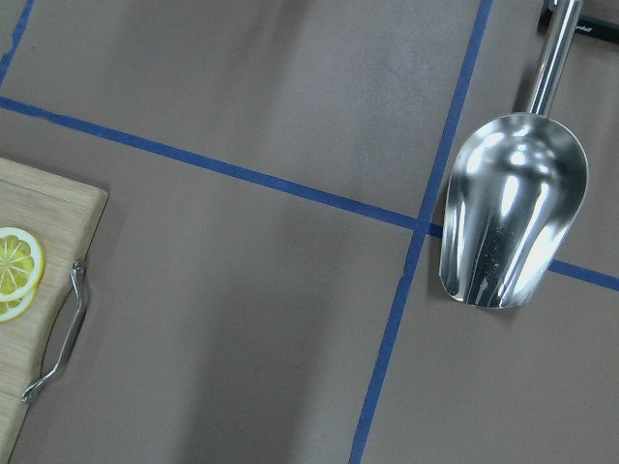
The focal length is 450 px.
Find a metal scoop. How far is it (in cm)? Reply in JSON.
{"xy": [518, 174], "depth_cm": 32.7}
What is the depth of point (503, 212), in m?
0.329
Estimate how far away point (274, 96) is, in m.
0.387
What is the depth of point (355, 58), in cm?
38.8
